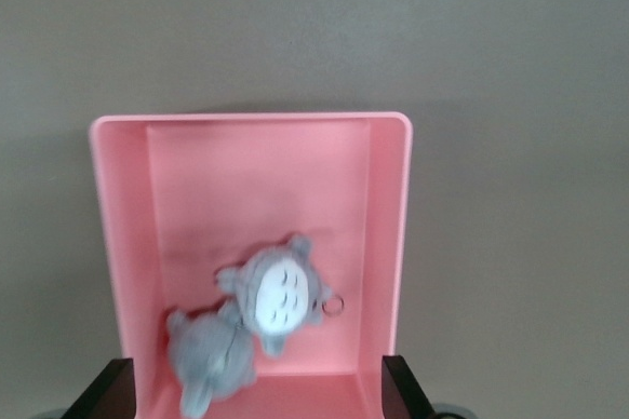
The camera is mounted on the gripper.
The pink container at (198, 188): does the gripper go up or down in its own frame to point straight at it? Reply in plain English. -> In the gripper's own frame, pointing straight at the pink container at (198, 188) requires the gripper to move up.
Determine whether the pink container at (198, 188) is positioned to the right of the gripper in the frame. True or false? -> False.
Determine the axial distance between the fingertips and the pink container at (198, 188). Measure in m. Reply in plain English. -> For the fingertips to be even with the pink container at (198, 188), the arm must advance 0.269 m.
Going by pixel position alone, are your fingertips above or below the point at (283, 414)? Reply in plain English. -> The fingertips appear above the point at (283, 414) in the camera image.
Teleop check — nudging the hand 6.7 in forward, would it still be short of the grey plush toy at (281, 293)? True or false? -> True.
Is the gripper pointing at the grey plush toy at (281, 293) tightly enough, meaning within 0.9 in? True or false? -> False.
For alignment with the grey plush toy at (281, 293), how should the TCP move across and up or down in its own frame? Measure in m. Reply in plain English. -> Aligning the claw with the grey plush toy at (281, 293) in the gripper's own frame takes 0.009 m right and 0.042 m down.
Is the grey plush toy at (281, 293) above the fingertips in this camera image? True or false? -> True.
